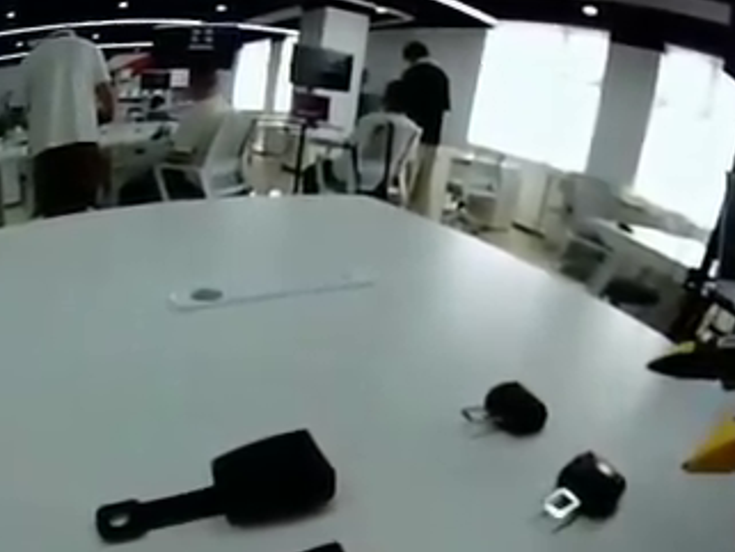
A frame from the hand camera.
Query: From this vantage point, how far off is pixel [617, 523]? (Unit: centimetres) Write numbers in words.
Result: Thirty-two centimetres
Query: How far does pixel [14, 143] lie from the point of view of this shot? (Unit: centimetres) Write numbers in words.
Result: Two hundred fifty-four centimetres
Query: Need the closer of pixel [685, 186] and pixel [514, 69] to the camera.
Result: Pixel [685, 186]
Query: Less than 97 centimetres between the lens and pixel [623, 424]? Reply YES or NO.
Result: YES
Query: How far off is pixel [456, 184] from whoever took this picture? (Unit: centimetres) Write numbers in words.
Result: Four hundred forty-four centimetres
